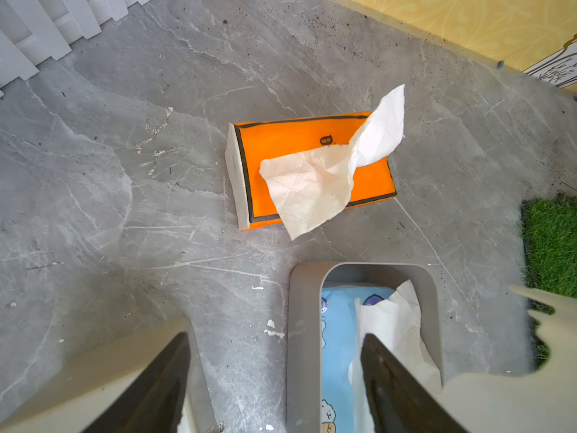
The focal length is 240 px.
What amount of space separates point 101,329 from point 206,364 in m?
0.105

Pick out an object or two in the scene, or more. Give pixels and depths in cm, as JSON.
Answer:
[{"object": "orange tissue pack", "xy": [280, 143], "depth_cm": 20.5}, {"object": "blue plastic tissue pack", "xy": [338, 337], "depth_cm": 22.8}, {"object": "white tissue sheet", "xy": [314, 187], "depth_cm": 18.6}, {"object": "grey plastic tissue box", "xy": [302, 337], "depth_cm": 23.0}]

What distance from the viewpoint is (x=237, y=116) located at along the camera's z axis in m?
0.284

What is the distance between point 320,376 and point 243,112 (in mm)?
265

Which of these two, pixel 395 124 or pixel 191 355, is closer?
pixel 395 124

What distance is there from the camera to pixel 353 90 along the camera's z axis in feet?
1.132

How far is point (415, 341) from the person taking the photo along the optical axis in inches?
9.14

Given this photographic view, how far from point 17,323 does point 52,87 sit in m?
0.211

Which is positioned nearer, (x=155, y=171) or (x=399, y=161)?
(x=155, y=171)

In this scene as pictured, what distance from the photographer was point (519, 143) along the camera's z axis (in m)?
0.445

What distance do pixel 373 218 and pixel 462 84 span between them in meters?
0.289

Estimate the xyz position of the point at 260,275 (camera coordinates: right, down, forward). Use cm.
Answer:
(-3.2, 6.2, 27.0)

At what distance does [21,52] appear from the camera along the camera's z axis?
0.196 metres

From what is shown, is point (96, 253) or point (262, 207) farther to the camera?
point (96, 253)

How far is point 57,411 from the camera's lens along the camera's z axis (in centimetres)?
13.1

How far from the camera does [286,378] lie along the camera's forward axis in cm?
26.6

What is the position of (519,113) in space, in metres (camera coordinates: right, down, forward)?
(0.410, -0.172, 0.457)

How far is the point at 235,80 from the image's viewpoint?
0.289 meters
